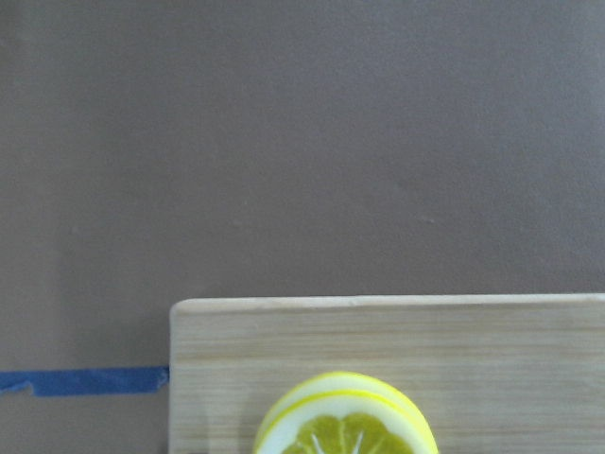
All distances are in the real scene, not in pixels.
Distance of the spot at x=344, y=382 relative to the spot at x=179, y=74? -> I get 13.8 centimeters.
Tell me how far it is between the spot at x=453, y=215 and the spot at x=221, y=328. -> 9.9 centimeters or so.
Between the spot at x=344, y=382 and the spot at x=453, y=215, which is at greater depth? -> That would be the spot at x=453, y=215.
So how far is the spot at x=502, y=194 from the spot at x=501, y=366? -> Estimated: 6.6 centimeters.
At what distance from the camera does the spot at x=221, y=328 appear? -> Looks like 15.5 centimeters.
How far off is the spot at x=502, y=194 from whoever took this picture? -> Somewhere near 17.3 centimeters.
